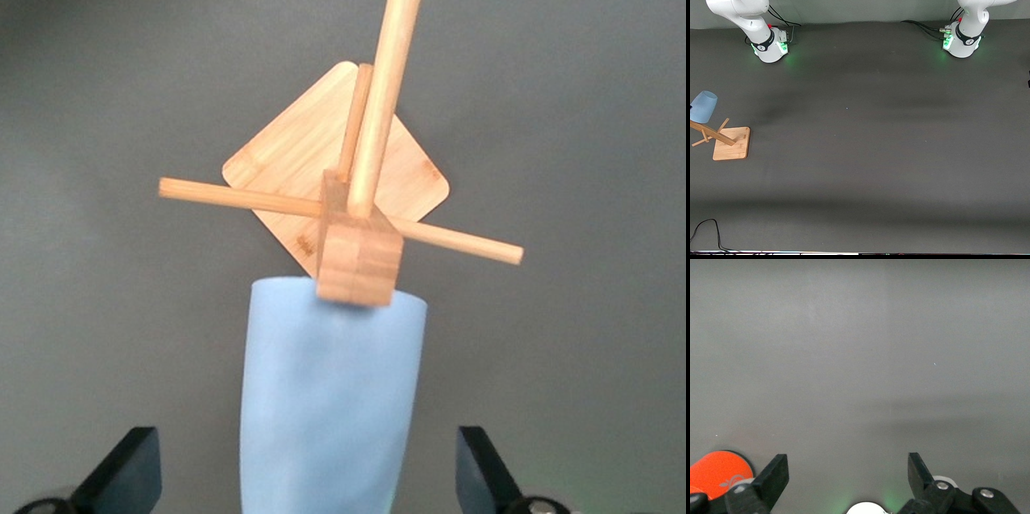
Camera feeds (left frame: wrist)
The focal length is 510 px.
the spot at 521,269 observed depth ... 0.524m.
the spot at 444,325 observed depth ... 0.533m.
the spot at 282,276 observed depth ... 0.515m.
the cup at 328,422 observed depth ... 0.183m.
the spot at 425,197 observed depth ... 0.495m.
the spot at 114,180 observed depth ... 0.487m.
